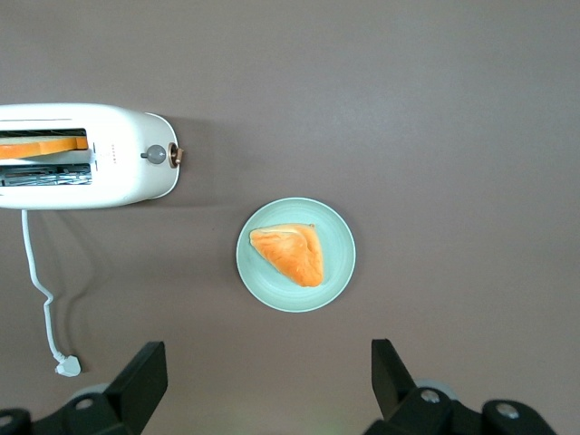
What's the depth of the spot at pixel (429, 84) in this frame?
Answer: 0.559 meters.
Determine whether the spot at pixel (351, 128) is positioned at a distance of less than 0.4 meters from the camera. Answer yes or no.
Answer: No.
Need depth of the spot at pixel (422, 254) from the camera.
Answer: 0.606 meters.
